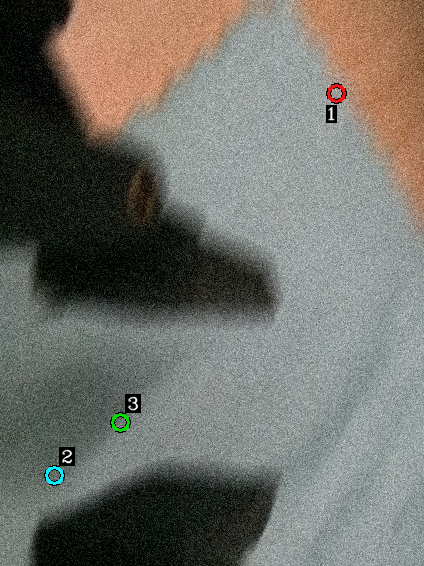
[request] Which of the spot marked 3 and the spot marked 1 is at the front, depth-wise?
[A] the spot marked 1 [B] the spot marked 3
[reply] B
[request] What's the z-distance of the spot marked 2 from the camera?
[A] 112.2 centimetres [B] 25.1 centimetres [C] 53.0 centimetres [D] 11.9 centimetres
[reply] D
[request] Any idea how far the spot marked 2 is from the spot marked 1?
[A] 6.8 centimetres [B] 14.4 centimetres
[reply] B
